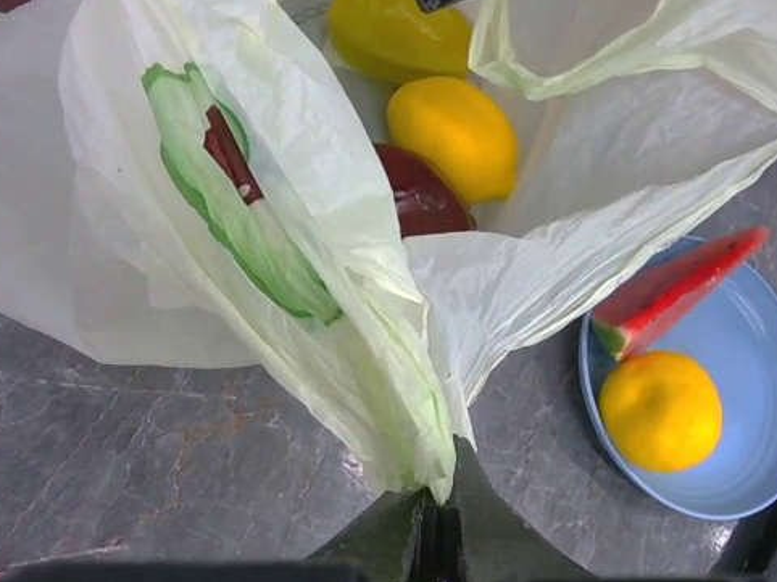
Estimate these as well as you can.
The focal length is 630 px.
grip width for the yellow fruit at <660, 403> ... 6.8 centimeters
